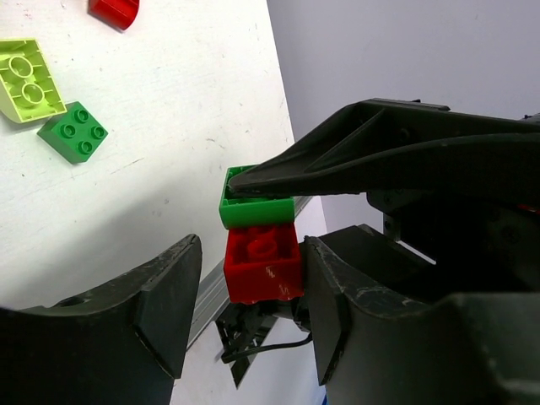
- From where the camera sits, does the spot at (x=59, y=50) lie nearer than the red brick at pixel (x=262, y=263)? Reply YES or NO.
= NO
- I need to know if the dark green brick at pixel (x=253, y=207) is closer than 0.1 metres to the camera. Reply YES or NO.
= NO
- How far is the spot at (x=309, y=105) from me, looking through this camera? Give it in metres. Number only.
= 0.623
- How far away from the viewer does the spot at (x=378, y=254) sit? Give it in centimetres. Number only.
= 16.6
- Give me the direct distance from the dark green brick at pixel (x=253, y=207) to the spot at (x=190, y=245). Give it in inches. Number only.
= 1.3
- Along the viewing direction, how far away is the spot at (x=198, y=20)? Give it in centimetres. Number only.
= 38.1
